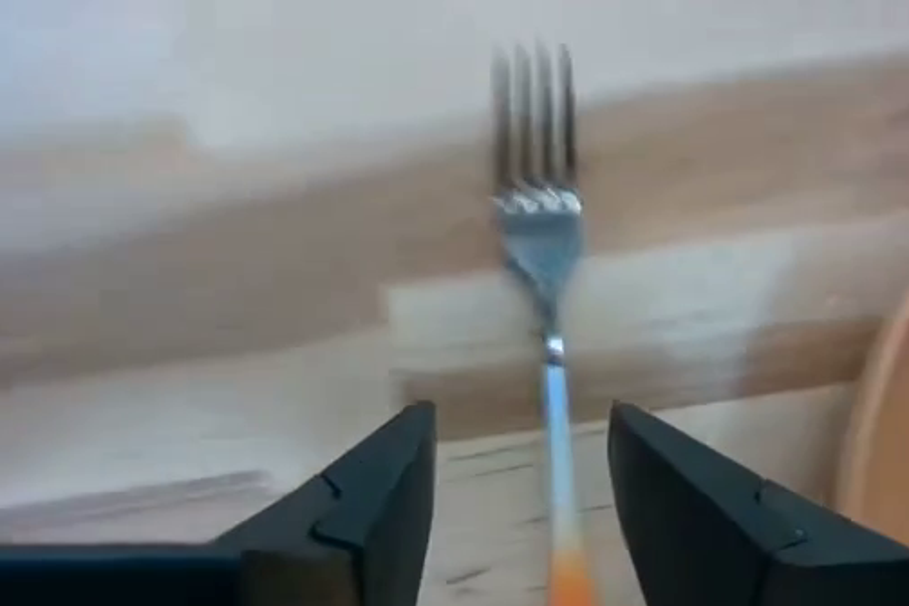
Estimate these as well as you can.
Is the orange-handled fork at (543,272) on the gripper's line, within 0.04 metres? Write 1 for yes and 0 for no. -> 1
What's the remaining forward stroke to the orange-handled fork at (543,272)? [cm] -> Still 6.3 centimetres.
